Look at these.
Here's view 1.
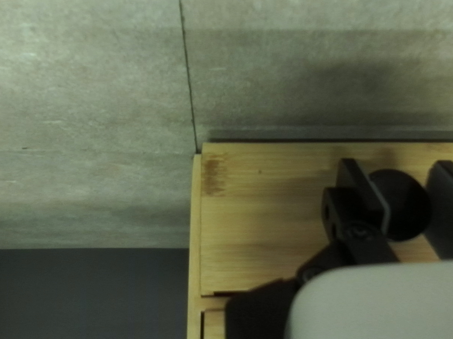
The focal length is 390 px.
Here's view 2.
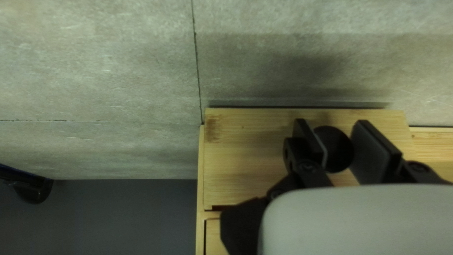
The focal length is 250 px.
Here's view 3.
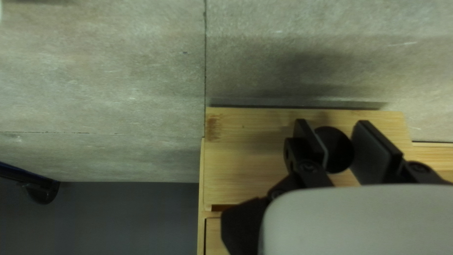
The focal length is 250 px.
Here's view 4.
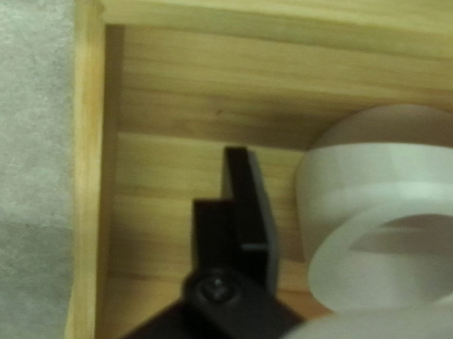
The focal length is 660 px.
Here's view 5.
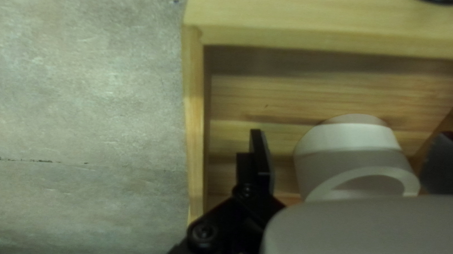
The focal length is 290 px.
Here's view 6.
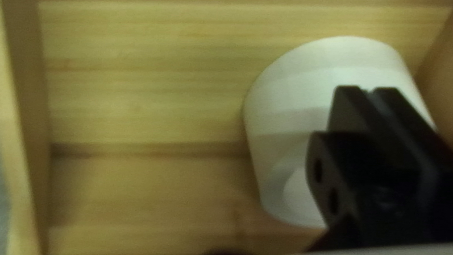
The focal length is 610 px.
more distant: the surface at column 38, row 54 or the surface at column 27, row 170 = surface at column 38, row 54
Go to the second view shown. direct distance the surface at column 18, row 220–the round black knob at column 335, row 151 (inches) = 24.3
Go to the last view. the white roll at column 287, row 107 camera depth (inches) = 8.7
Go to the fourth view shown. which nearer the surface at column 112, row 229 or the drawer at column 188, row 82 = drawer at column 188, row 82
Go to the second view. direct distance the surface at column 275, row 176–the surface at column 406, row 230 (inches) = 4.2
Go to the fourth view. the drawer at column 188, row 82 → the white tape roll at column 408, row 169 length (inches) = 2.8
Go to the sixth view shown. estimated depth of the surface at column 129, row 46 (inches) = 8.5
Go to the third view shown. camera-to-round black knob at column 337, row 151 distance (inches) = 6.1
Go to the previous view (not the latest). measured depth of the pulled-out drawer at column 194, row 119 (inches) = 3.7
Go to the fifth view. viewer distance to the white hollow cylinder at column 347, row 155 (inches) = 6.6
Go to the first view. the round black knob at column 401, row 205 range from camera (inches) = 6.0
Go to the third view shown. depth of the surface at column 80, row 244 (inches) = 20.9
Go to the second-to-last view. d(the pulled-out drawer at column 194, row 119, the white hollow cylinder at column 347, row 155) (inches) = 4.3
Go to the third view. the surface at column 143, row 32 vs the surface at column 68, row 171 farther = surface at column 68, row 171
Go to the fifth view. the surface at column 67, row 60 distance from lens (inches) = 6.4
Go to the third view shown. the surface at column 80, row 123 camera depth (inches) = 9.6
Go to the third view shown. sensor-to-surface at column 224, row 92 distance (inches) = 7.5
